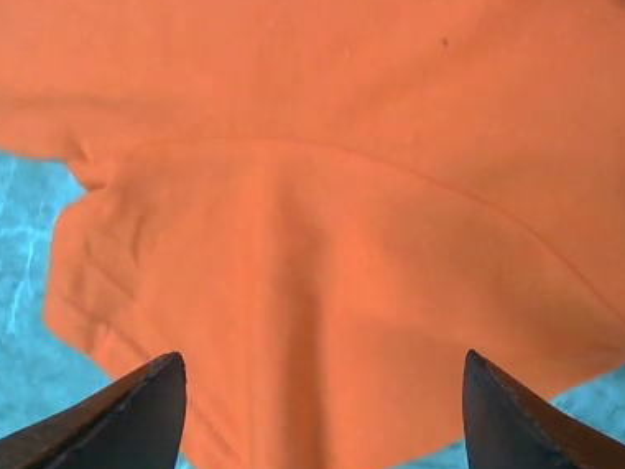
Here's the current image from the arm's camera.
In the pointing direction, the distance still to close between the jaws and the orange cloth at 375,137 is 8.8 centimeters.
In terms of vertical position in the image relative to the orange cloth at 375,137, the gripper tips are further down.
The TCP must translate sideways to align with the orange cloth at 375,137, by 1.5 centimeters to the right.
